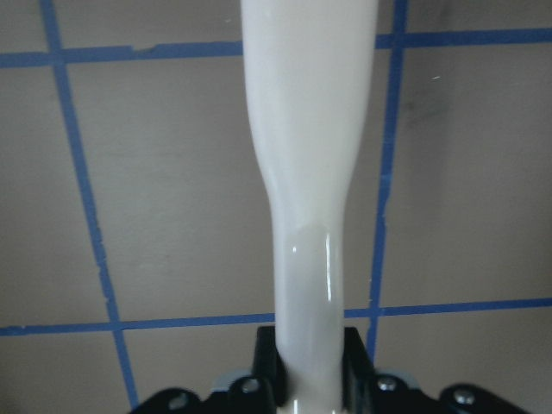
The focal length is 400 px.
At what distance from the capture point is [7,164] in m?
0.32

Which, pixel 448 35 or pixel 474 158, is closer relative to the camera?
pixel 448 35

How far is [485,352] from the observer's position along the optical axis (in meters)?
0.41

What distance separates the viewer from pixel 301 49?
110 millimetres

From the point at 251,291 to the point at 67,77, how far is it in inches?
9.12

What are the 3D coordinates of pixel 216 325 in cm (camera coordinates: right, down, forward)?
(-6.3, 11.7, 38.6)

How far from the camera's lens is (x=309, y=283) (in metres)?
0.12

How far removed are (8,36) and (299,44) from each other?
27.1 cm

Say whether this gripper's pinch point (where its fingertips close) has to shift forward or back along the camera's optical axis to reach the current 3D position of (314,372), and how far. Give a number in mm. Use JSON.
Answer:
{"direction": "back", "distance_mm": 33}

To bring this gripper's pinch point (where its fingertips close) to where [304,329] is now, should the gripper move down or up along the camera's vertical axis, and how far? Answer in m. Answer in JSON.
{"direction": "up", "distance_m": 0.021}

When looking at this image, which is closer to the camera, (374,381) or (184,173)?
(374,381)

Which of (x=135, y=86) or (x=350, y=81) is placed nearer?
(x=350, y=81)

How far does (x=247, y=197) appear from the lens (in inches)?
13.16

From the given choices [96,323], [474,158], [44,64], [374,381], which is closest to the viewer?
[374,381]

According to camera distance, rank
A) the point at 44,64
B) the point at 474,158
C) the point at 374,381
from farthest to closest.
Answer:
the point at 474,158 > the point at 44,64 > the point at 374,381

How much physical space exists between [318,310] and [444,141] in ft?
0.80

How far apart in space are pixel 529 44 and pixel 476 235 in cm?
15.9

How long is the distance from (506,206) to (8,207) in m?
0.42

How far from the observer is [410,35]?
28.8 cm

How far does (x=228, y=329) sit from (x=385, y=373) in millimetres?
290

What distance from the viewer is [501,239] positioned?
35.8 centimetres

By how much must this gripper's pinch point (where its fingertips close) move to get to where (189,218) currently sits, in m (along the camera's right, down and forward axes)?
(-0.089, -0.048, 0.181)

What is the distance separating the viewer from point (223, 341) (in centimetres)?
39.4

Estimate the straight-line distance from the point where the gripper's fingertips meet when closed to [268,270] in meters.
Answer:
0.20

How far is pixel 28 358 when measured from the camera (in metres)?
0.40

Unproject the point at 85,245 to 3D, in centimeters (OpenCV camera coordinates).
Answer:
(-17.0, 3.6, 34.7)

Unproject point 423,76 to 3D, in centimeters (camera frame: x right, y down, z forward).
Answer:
(10.7, -9.6, 30.0)
